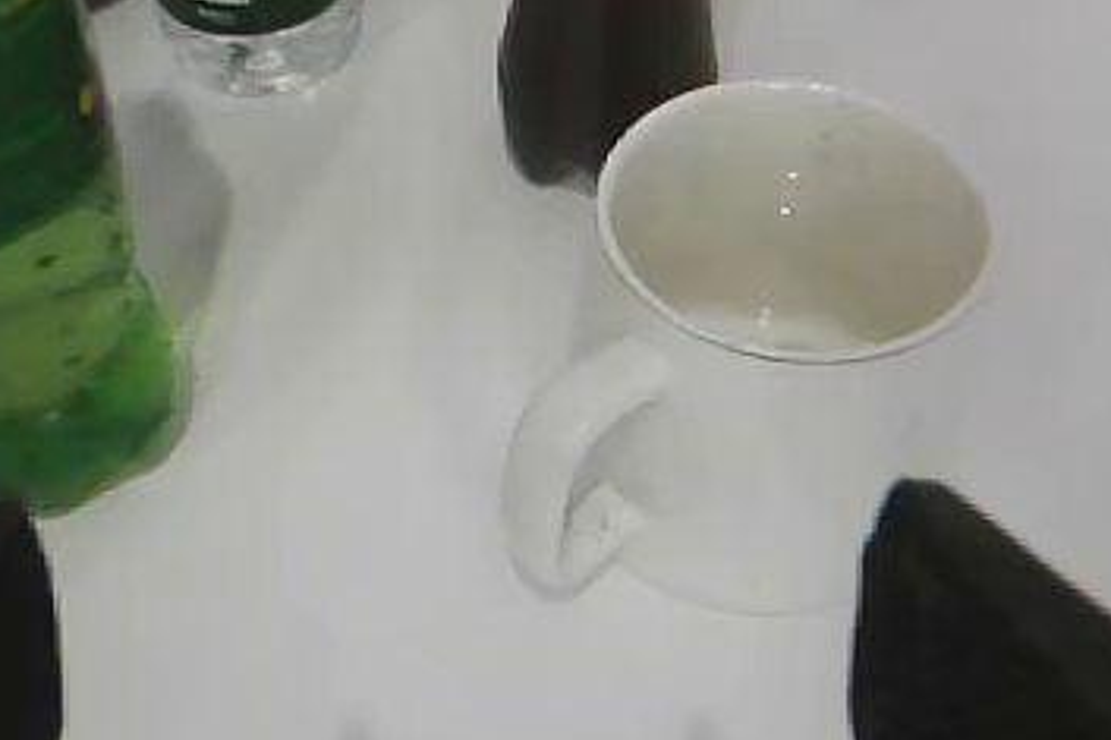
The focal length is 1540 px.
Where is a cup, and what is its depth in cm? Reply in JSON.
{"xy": [791, 234], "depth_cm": 33.3}
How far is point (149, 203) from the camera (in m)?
0.404
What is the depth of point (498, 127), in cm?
42.0
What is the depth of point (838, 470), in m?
0.283
